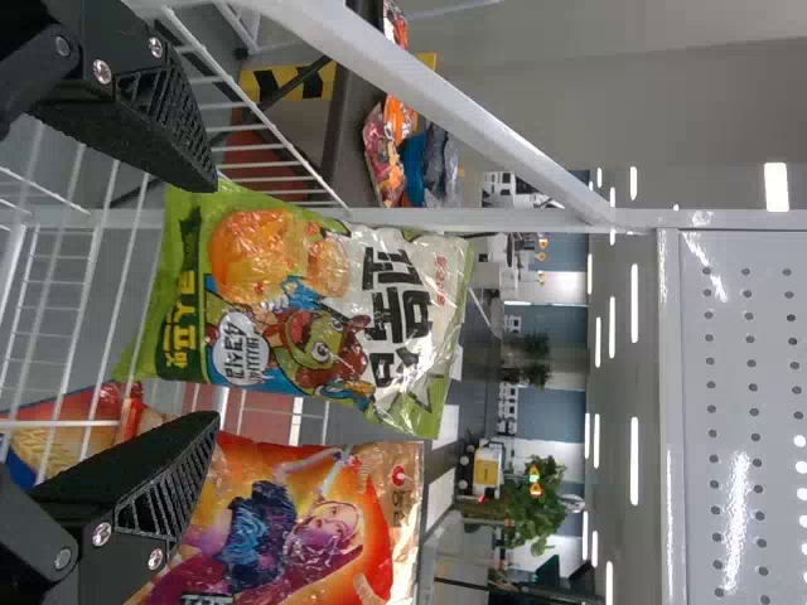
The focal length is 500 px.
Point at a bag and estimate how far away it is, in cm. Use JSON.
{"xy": [284, 299], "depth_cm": 34.3}
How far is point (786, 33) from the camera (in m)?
1.421
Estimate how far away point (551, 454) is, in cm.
814.4
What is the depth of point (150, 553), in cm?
12.0
